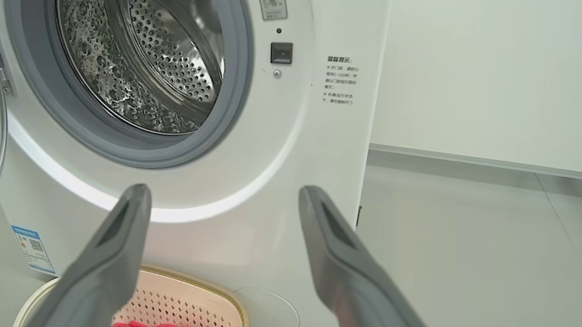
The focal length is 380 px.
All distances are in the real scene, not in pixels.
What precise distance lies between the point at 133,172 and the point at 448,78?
2.699 feet

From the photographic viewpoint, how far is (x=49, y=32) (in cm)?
47.0

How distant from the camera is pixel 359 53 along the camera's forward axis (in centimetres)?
36.3

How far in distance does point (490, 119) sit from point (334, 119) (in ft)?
2.640

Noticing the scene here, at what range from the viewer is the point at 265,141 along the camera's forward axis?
1.419 ft

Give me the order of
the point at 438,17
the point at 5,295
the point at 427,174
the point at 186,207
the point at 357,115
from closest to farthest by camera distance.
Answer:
the point at 357,115 < the point at 186,207 < the point at 5,295 < the point at 438,17 < the point at 427,174

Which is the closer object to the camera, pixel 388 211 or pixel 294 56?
pixel 294 56

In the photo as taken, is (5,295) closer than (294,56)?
No

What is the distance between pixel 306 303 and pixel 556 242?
67.3 centimetres

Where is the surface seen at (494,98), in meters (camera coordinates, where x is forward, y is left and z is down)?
(1.037, -0.473, -0.150)

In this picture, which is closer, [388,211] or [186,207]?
[186,207]

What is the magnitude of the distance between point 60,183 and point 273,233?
32.2 cm

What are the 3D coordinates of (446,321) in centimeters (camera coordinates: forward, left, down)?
(68.8, -25.8, 27.0)

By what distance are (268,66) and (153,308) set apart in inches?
15.35

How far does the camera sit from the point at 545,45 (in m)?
0.968

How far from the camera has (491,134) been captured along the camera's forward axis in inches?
42.49

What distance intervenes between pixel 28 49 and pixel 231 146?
288mm

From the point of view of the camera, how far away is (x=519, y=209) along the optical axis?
104.7 centimetres

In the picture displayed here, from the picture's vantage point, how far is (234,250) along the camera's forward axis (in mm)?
490

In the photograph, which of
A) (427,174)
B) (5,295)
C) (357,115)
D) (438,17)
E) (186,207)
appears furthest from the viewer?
(427,174)

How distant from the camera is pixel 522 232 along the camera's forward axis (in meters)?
0.954

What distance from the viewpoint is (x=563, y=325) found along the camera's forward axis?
70.9 cm

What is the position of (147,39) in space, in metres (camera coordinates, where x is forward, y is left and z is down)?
(0.786, 0.305, -0.265)
